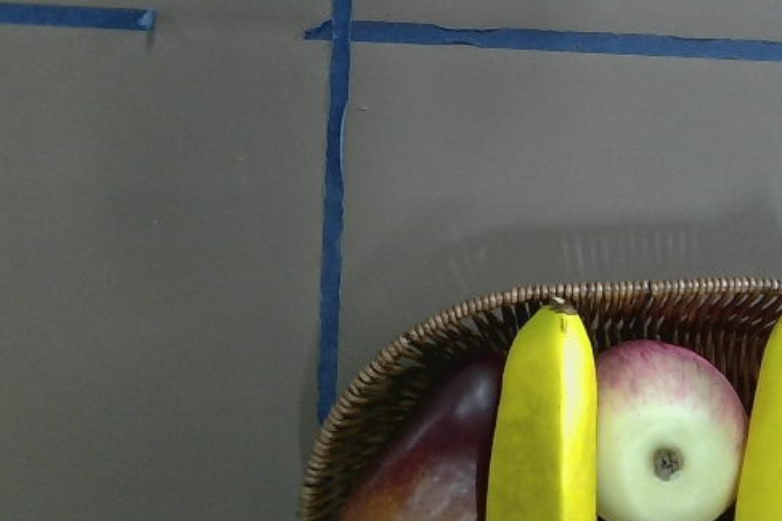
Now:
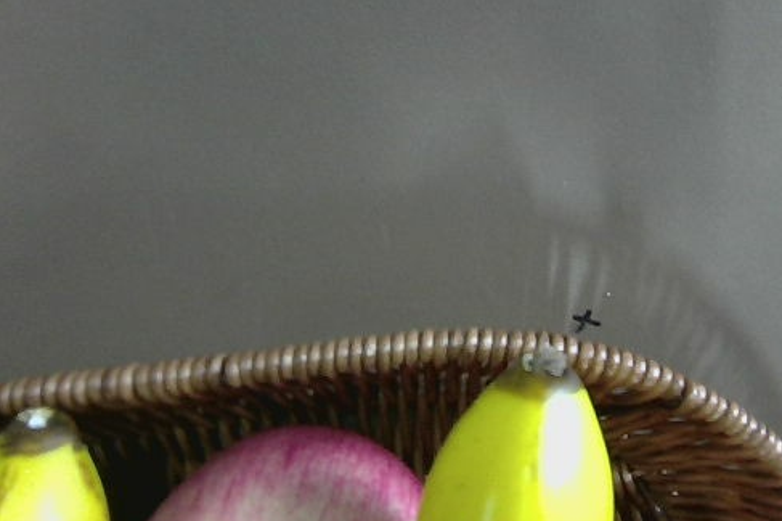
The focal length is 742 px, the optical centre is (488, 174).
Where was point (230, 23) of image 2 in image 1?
[628, 116]
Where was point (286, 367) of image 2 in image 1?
[681, 289]
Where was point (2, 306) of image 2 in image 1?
[475, 263]
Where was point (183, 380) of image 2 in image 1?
[629, 291]
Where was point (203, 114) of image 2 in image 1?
[606, 164]
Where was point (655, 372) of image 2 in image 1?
out of view
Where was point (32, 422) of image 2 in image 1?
[560, 302]
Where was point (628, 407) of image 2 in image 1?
out of view
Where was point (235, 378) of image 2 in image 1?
[655, 292]
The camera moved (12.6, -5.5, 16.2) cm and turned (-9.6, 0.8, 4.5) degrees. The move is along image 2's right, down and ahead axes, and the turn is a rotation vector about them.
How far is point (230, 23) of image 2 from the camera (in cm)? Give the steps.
Same point in image 1: (628, 116)
Lens distortion: small
Corrected for the turn = (628, 116) rotated by (9.6, -0.8, -4.5) degrees = (611, -22)
Disparity in x = 611 - 230 = 381 px
Pixels from centre = 611 - 488 = 123 px
Depth = (focal length * move right - pixels from centre * move ahead) / disparity = (742 * 12.6 - 123 * 16.2) / 381 = (9349.2 - 1992.6) / 381 = 7356.6 / 381 = 19.3 cm
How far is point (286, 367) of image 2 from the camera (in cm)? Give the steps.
Same point in image 1: (681, 289)
Lens distortion: small
Corrected for the turn = (681, 289) rotated by (9.6, -0.8, -4.5) degrees = (672, 149)
Disparity in x = 672 - 286 = 386 px
Pixels from centre = 672 - 488 = 184 px
Depth = (focal length * move right - pixels from centre * move ahead) / disparity = (742 * 12.6 - 184 * 16.2) / 386 = (9349.2 - 2980.8) / 386 = 6368.4 / 386 = 16.5 cm
